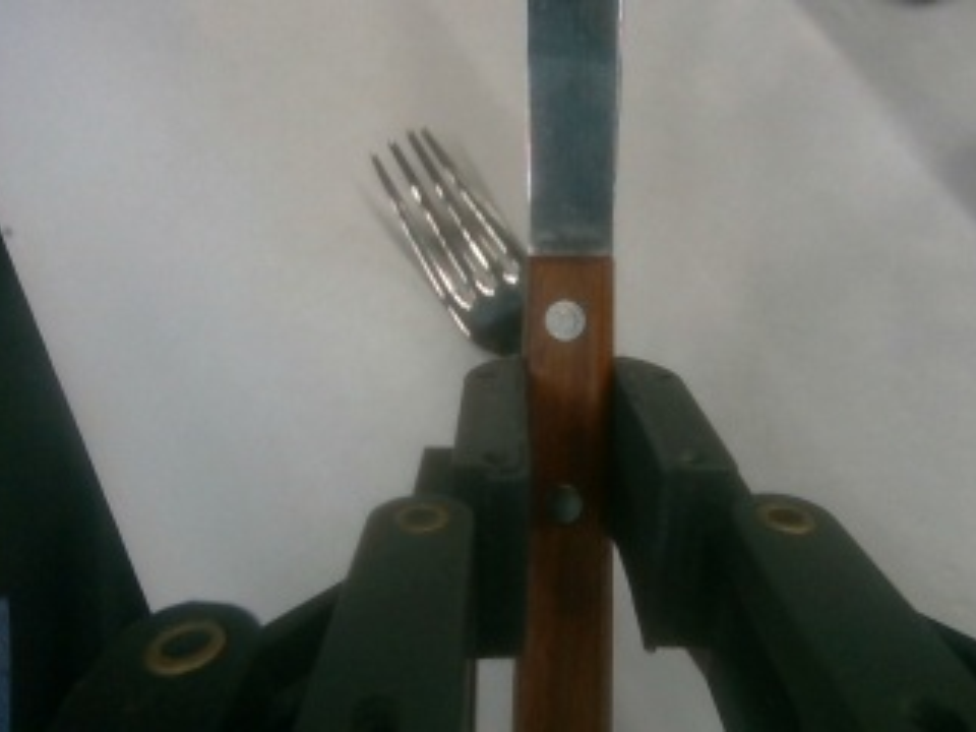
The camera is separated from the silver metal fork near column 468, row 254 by 16.9 centimeters.
